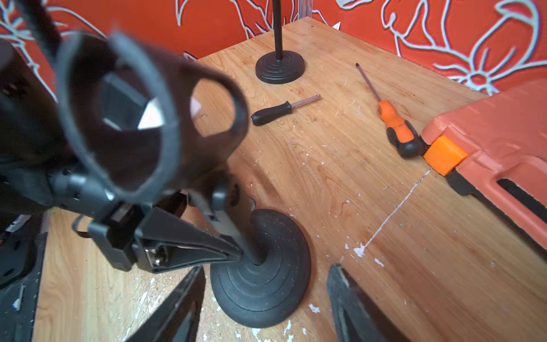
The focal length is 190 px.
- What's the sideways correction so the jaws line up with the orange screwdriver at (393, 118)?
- Approximately 7.5 inches to the right.
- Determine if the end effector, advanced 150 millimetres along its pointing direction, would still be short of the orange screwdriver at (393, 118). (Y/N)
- Y
